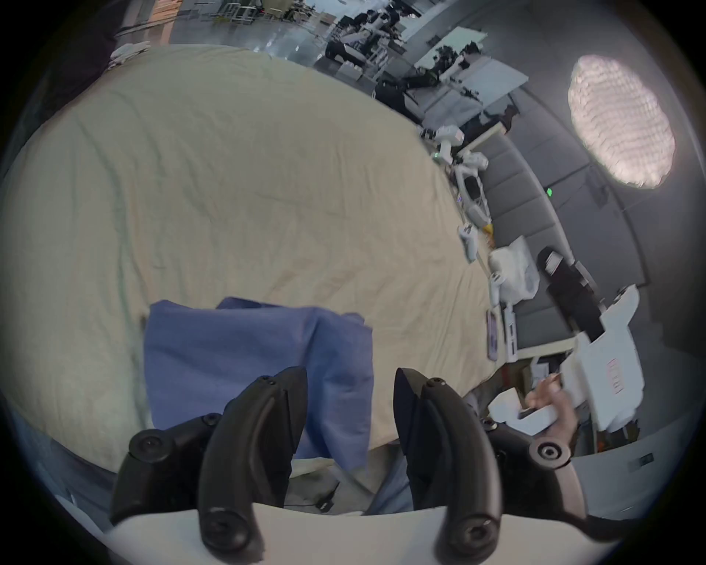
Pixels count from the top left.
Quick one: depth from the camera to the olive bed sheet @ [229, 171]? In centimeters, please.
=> 24.2
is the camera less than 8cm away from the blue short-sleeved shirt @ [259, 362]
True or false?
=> false
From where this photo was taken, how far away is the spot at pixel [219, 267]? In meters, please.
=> 0.207
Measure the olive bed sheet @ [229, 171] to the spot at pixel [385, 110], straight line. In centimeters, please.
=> 82.1
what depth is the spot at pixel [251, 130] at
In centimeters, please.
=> 28.3
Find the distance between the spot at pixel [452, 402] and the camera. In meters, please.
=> 0.064
